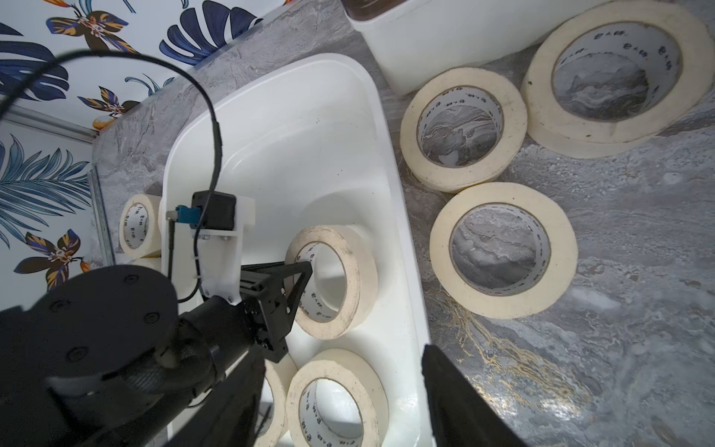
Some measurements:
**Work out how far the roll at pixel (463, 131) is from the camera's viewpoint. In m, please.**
0.286 m, roughly.

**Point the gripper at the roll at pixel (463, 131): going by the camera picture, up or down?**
Up, as the camera sees it.

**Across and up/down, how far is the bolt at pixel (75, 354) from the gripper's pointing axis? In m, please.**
Go 0.135 m left and 0.024 m down.

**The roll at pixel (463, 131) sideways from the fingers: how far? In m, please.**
0.132 m right, roughly.

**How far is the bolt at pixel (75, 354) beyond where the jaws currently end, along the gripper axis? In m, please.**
0.019 m.

